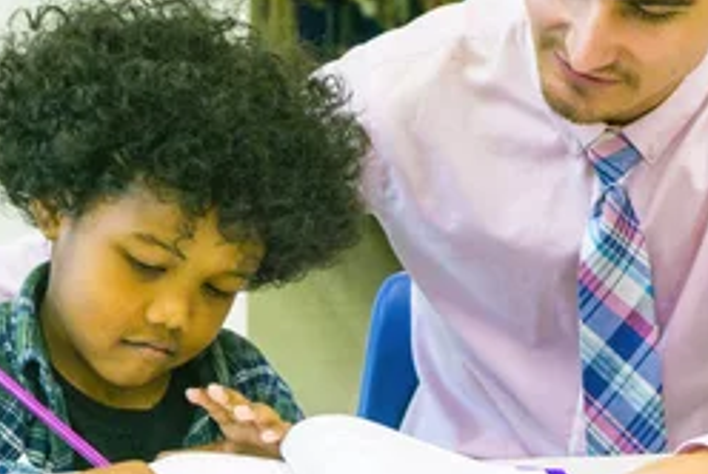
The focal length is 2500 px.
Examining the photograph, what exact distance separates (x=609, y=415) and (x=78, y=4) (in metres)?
0.51

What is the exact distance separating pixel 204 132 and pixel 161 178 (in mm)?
43

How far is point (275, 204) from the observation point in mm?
1692

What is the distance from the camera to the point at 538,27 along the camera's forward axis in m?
1.78

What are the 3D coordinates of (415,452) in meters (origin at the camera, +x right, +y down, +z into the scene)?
(0.04, 0.14, 1.58)

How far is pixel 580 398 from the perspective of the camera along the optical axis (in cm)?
196

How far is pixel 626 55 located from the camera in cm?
174

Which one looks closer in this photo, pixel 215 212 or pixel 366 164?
pixel 215 212

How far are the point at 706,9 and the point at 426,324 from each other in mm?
448

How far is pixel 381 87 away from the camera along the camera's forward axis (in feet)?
6.54

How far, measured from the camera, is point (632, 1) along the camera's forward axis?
1.70 metres

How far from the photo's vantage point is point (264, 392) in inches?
72.6

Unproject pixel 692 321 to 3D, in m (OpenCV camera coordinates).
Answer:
(0.27, 0.07, 1.98)

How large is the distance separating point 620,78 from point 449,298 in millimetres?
348

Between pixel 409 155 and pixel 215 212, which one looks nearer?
pixel 215 212

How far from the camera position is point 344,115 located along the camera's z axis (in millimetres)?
1860

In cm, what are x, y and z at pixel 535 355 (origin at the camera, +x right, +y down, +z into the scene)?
(15, 10, 203)

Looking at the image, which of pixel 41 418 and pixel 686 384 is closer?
pixel 41 418

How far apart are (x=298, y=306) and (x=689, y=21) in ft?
8.80

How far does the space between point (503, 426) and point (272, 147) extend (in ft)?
1.47

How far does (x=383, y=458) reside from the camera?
5.05 feet
